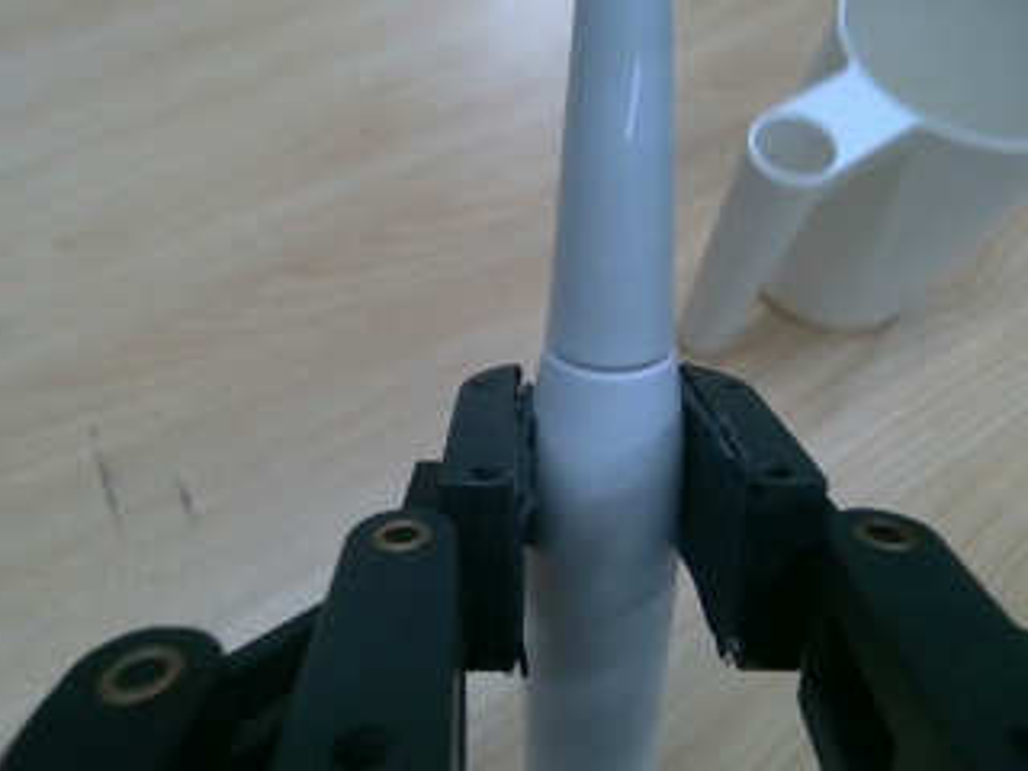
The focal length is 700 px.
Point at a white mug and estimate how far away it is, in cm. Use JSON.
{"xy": [965, 88], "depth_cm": 21.9}
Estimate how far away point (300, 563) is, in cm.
21.3
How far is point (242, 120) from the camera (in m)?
0.289
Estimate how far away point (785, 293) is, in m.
0.249
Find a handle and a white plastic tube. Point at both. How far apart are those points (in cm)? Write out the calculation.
Handle: pixel (840, 120), depth ≈ 16.5 cm
White plastic tube: pixel (608, 422), depth ≈ 9.0 cm
Gap in the image plane ≈ 9.4 cm
Depth gap = 16.5 - 9.0 = 7.5 cm
Distance = sqrt(gap in the image plane^2 + depth gap^2) = sqrt(9.4^2 + 7.5^2) = 12.0 cm
